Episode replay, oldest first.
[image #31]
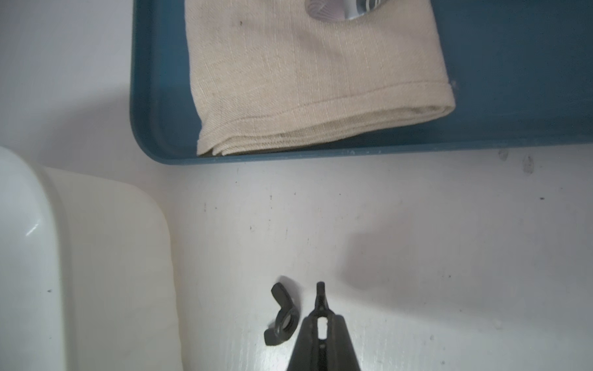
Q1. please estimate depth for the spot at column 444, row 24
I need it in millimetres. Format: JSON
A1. {"result_mm": 116}

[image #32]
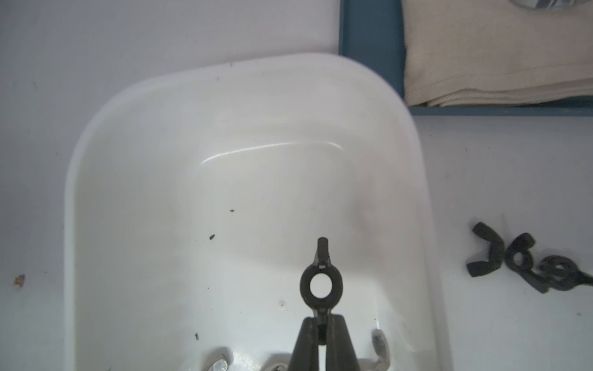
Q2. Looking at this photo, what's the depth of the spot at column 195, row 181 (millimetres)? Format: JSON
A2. {"result_mm": 159}

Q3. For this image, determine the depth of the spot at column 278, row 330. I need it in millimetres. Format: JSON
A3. {"result_mm": 145}

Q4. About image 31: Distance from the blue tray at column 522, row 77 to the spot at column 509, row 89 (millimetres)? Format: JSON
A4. {"result_mm": 8}

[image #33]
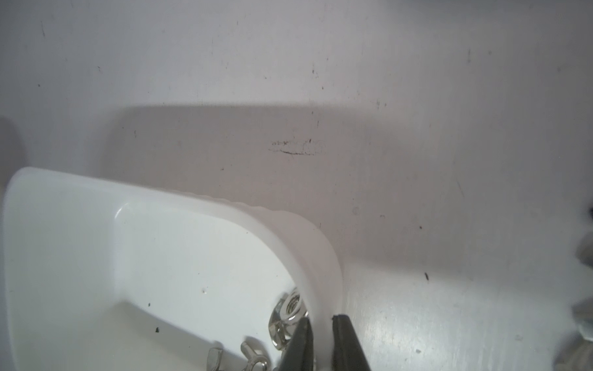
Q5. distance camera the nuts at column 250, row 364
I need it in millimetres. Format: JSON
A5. {"result_mm": 153}

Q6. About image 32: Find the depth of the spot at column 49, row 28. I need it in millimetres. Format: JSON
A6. {"result_mm": 182}

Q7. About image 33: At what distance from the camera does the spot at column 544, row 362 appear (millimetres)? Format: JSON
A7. {"result_mm": 99}

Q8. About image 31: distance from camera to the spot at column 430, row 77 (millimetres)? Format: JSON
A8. {"result_mm": 96}

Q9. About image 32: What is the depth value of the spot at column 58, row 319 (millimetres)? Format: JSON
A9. {"result_mm": 155}

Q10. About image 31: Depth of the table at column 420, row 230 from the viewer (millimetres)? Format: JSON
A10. {"result_mm": 113}

